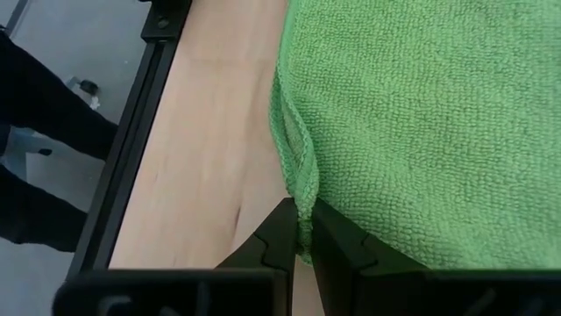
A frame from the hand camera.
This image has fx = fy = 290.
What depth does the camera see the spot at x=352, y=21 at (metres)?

0.132m.

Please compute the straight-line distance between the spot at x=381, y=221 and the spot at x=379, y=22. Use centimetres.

9.0cm.

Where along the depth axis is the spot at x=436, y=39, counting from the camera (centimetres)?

12.3cm.

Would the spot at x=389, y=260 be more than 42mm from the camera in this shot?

Yes.

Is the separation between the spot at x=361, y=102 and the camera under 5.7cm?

No.

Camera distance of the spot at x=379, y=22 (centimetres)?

12.9cm.

